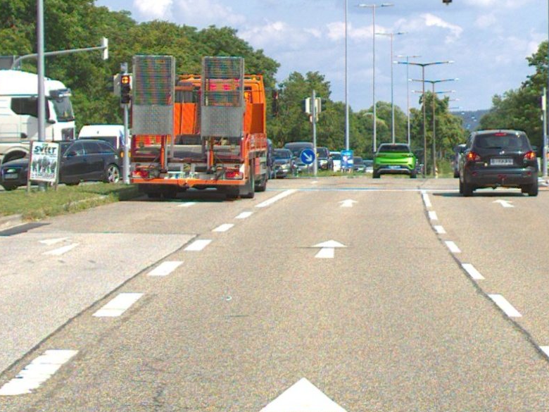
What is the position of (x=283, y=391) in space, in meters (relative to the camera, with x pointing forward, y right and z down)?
(14.68, 0.05, 1.12)

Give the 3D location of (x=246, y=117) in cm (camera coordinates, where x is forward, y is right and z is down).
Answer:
(5293, -62, -192)

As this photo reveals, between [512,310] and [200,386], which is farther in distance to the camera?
[512,310]

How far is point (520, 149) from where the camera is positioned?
56706 millimetres

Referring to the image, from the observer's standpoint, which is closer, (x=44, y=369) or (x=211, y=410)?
(x=211, y=410)

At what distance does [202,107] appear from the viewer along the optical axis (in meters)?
61.6

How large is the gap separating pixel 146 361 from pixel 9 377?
1390 millimetres

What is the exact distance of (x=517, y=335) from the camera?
18.8 metres

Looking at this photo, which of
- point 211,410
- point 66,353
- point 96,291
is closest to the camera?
point 211,410

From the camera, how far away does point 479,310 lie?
21.3 metres

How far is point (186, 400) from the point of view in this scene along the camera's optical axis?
14.2 metres

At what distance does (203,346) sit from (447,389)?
3.20 metres

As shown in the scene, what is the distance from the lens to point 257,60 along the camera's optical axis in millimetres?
52898

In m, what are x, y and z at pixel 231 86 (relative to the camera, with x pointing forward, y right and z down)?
(52.99, -0.95, -2.59)

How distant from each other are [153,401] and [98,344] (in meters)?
3.66

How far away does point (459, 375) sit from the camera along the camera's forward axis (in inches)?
621

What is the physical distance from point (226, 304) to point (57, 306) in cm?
153

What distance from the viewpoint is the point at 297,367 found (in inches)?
637

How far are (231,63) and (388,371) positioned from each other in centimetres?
3721

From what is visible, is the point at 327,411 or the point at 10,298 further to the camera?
the point at 10,298

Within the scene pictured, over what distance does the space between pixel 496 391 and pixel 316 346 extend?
10.4 feet

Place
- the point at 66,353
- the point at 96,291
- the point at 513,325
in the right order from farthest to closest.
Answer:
1. the point at 96,291
2. the point at 513,325
3. the point at 66,353

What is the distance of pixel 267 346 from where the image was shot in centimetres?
1779
